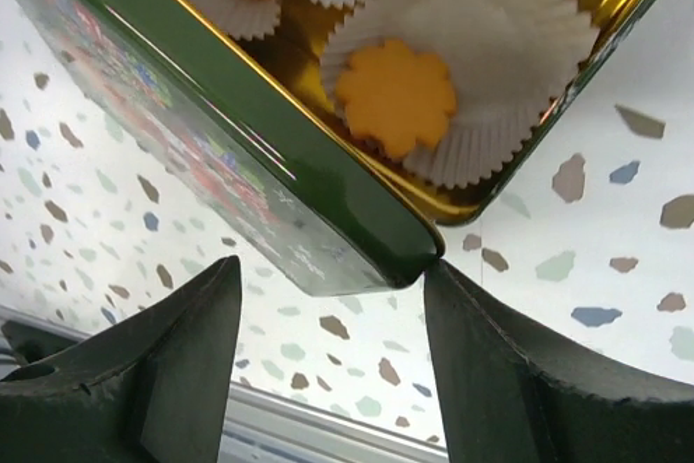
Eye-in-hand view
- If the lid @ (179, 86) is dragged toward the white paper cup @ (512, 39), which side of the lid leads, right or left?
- right
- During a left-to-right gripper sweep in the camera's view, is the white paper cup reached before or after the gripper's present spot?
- after
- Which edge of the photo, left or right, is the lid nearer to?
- left
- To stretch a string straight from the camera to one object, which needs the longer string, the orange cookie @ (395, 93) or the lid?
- the orange cookie
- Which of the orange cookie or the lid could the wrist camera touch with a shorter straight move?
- the lid
